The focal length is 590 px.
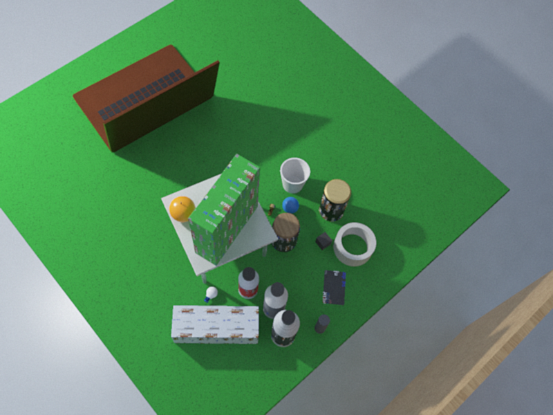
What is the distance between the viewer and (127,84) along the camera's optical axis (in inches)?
66.08

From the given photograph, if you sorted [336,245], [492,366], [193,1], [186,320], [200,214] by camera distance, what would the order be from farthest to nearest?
[193,1] > [336,245] > [186,320] > [492,366] > [200,214]

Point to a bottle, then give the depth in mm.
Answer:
[275, 299], 1314 mm

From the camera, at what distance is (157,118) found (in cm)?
157.4

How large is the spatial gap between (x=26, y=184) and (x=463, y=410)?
172.6cm

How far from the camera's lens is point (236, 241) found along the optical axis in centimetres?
136.6

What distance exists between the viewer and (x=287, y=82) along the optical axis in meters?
1.73

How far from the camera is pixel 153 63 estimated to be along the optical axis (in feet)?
5.62

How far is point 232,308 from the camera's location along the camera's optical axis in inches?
53.99

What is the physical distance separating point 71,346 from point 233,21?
1343 millimetres

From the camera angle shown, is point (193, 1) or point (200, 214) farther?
point (193, 1)

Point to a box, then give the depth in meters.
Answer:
[215, 324], 1.354 meters

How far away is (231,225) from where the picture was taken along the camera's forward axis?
1.27 metres

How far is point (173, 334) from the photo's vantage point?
4.394 feet

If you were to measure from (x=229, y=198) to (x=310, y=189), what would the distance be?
1.435ft

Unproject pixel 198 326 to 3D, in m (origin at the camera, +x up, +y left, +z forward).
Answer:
(-0.271, 0.179, 1.350)

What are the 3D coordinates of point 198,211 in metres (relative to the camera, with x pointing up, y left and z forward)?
(-0.009, 0.154, 1.174)

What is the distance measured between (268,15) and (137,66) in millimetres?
435

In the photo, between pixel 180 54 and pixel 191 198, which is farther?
pixel 180 54
